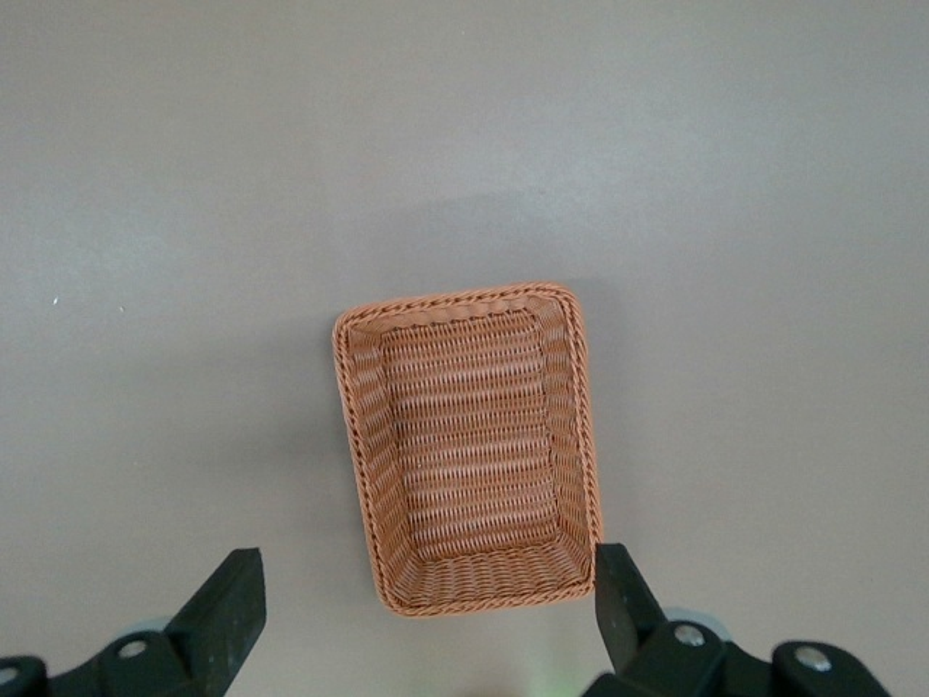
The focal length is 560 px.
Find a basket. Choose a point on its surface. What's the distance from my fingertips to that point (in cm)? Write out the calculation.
Where the fingertips would meet: at (431, 555), depth ≈ 16.4 cm
Basket: at (466, 402), depth ≈ 61.6 cm
Ahead = object depth - fingertip depth = 61.6 - 16.4 = 45.2 cm
Right of the fingertips ≈ 0.9 cm
Down from the fingertips ≈ -0.3 cm
Distance = sqrt(ahead^2 + right^2 + down^2) = sqrt(45.2^2 + 0.9^2 + (-0.3)^2) = 45.2 cm
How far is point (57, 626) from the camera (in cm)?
67.8
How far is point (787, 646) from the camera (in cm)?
10.0
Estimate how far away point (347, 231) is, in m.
0.588
